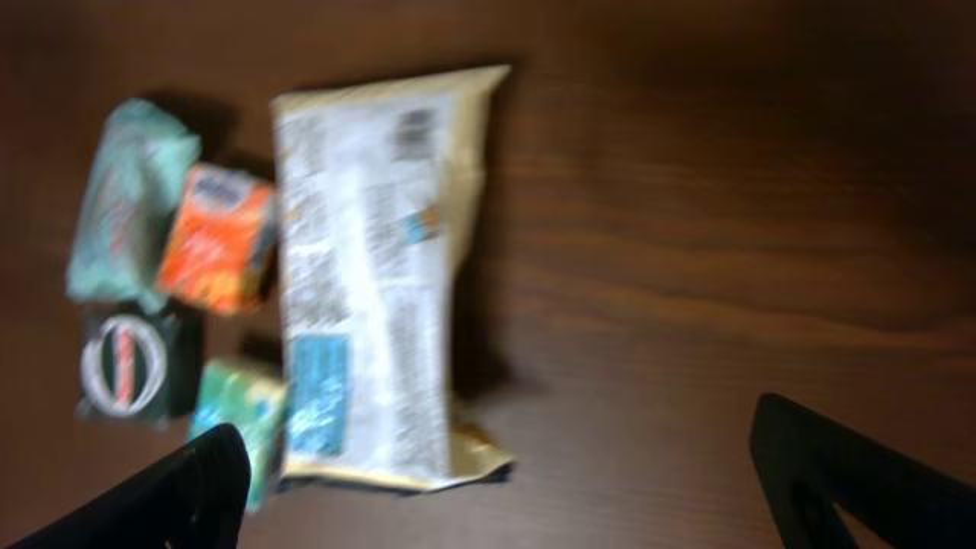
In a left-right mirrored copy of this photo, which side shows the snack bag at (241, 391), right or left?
Right.

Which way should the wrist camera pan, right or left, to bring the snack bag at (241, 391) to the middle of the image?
Left.

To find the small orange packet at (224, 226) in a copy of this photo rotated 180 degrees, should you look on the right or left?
Right.

